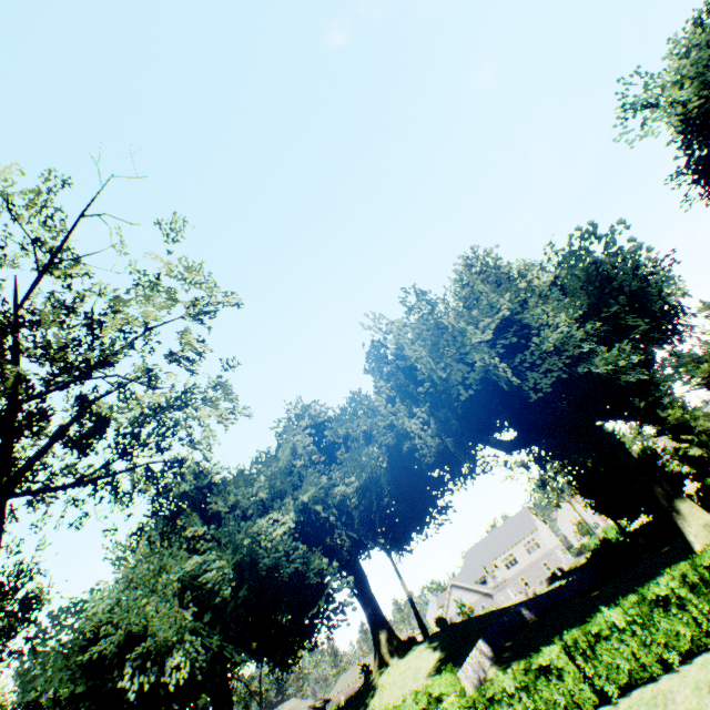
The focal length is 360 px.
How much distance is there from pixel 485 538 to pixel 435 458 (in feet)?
203

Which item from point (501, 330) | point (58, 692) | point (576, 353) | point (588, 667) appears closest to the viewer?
point (588, 667)

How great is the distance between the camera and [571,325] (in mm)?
19234

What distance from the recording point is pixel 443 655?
103 ft

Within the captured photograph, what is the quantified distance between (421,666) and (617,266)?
3587 cm

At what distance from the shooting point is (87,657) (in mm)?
22531

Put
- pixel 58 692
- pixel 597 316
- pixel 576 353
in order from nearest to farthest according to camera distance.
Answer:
1. pixel 576 353
2. pixel 597 316
3. pixel 58 692

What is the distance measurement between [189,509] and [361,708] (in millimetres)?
23988

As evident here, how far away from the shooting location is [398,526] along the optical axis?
38.4m

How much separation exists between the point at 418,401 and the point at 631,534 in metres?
25.5

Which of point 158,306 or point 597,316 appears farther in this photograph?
point 597,316

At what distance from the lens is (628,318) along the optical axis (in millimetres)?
22594

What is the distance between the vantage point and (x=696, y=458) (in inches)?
1294

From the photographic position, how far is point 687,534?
20.6 meters

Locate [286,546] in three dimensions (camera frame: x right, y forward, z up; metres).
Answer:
(-5.02, 26.12, -14.08)

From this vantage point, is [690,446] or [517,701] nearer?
[517,701]

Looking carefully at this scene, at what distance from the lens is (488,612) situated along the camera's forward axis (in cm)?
3947

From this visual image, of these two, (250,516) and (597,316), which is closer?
(597,316)

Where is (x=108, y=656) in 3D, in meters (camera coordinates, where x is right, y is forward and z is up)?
(-15.44, 22.20, -18.84)

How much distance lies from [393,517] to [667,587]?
30743 mm

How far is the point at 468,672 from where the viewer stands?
21125 mm

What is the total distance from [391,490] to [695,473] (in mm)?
29086

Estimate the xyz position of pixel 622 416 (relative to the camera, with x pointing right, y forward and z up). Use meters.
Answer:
(21.64, 28.67, -4.97)
